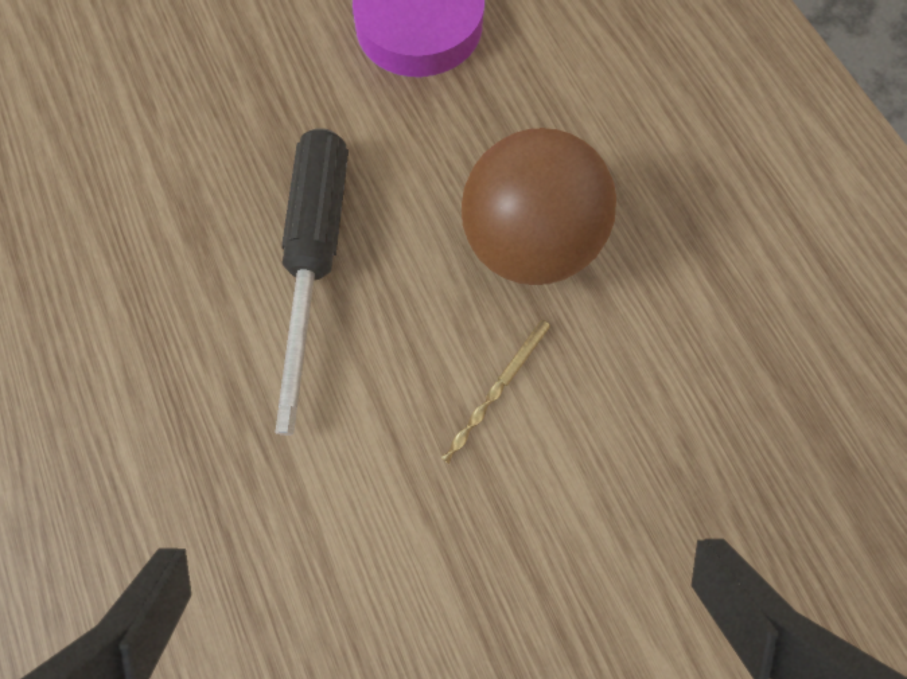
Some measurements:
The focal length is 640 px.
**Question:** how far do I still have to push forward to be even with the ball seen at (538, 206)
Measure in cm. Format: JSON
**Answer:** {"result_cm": 10.2}

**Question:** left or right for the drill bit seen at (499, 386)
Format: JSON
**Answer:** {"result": "right"}

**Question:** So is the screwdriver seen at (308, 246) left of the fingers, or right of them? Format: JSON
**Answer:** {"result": "left"}

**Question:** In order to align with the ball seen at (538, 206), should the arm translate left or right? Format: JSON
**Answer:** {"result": "right"}

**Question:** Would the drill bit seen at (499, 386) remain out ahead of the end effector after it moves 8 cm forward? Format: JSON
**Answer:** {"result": true}

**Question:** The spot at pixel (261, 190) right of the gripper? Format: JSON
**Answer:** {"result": false}

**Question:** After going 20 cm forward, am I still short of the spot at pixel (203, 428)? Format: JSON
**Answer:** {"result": false}

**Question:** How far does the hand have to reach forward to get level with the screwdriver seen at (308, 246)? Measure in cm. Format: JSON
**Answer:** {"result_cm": 13.4}

